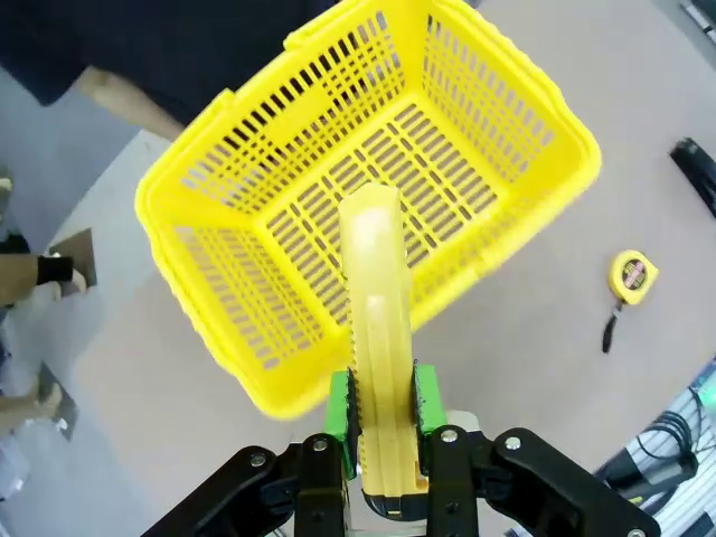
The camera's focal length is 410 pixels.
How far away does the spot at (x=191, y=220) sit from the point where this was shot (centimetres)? About 39.4 cm.
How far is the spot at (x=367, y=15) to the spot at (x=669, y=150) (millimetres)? About 436 mm.
